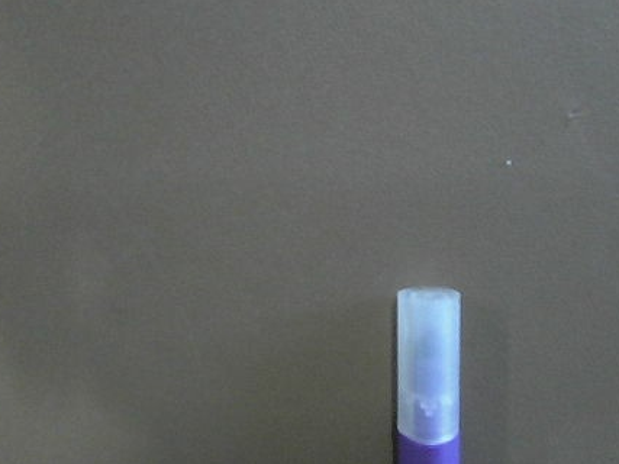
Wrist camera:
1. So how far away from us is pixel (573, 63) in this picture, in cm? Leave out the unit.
16.2
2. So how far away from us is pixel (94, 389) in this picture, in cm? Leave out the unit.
18.3
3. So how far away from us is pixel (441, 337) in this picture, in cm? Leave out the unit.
16.4
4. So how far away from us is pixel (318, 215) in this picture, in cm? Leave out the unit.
17.3
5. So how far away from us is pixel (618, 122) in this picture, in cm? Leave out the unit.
16.3
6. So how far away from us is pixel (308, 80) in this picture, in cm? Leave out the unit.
16.8
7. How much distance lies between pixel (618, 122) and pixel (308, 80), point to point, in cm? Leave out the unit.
7.9
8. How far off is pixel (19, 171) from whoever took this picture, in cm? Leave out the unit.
17.7
